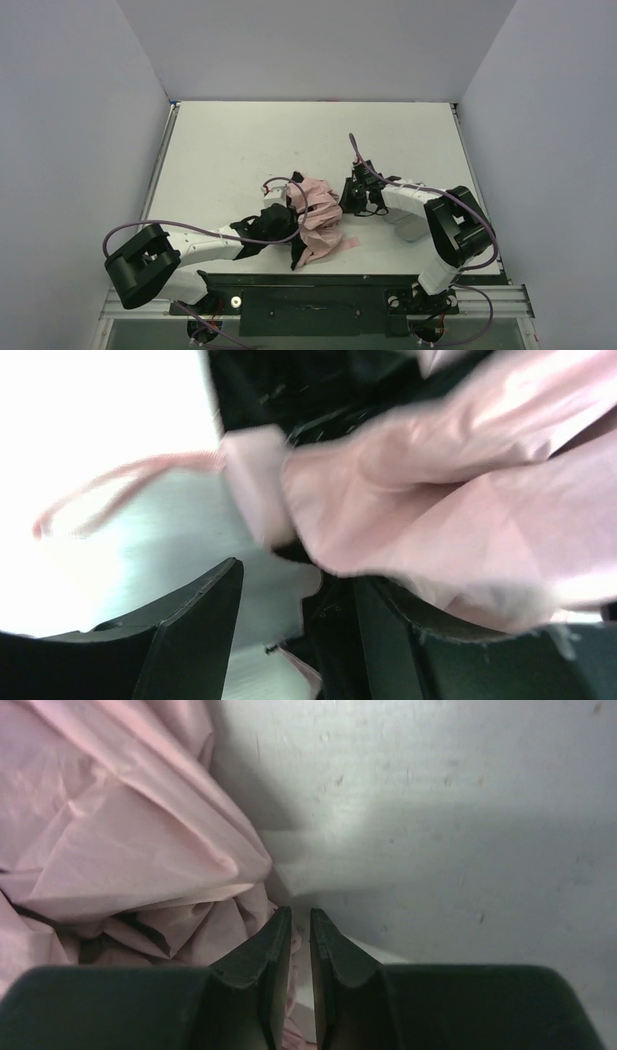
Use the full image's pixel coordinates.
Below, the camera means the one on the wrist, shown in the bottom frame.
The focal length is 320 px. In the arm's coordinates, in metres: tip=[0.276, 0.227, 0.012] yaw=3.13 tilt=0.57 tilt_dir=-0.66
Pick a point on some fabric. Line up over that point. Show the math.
Fabric: at (124, 831)
Spot straight below the gripper: (304, 907)
Error right in the picture ≈ -0.039 m
Error up in the picture ≈ 0.053 m
Picture right, in the arm's axes = (cos(yaw), sin(yaw)) = (cos(3.13), sin(3.13)) = (-1.000, 0.012)
Picture up, in the arm's axes = (-sin(yaw), cos(yaw)) = (-0.012, -1.000)
Move = error right × picture right + error up × picture up = -0.039 × (-1.000, 0.012) + 0.053 × (-0.012, -1.000) = (0.038, -0.053) m
Goal = tip + move = (0.276, 0.227) + (0.038, -0.053) = (0.314, 0.174) m
Length of the move = √(0.038² + (-0.053)²) = 0.065 m
Already lined up (within 0.02 m)? 0.065 ≥ 0.02, so no
